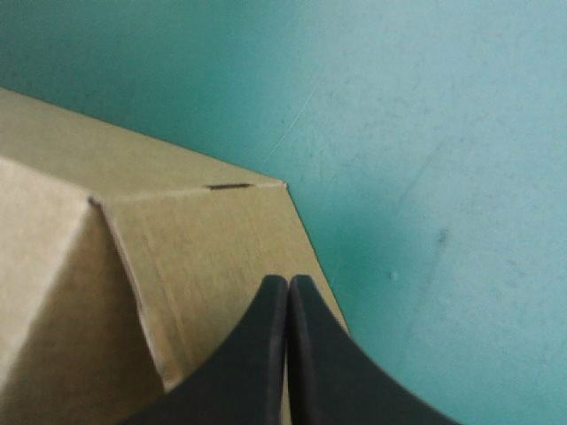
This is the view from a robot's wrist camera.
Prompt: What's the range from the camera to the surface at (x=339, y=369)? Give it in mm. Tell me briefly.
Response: That's 75 mm.

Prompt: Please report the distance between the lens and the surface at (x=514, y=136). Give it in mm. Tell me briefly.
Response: 247 mm, roughly.

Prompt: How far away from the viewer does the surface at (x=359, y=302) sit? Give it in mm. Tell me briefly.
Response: Looks like 265 mm.

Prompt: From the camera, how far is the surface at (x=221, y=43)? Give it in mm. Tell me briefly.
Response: 281 mm from the camera.

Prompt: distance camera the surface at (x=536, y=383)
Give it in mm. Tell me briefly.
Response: Its depth is about 246 mm.

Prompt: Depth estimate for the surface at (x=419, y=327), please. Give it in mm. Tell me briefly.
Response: I'd estimate 258 mm.

